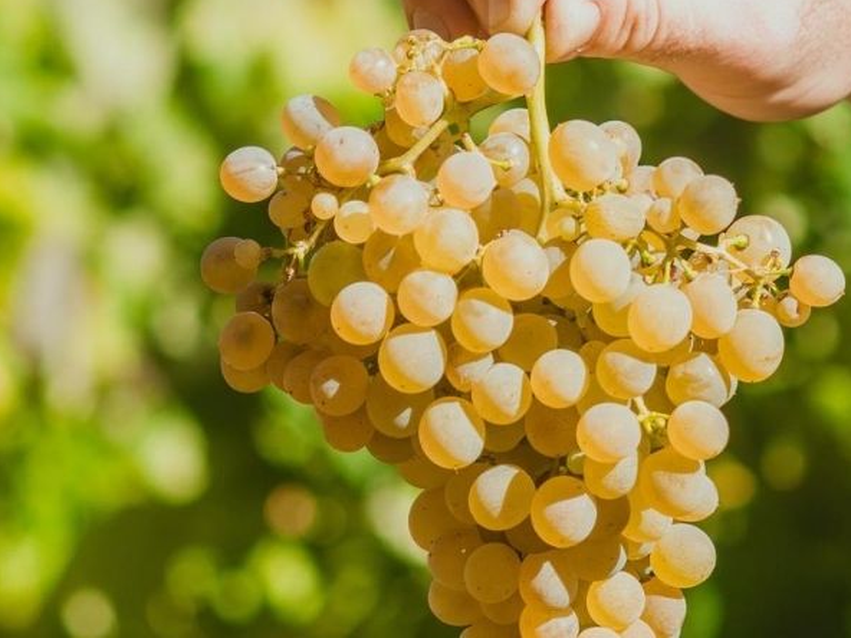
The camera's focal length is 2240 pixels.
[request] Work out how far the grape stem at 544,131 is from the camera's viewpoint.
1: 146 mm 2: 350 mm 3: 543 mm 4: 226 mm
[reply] 3
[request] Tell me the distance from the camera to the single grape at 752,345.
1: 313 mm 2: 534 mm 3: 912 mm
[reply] 2
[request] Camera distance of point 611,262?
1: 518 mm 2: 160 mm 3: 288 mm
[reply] 1
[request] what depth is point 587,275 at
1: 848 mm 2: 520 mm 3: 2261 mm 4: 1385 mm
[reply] 2
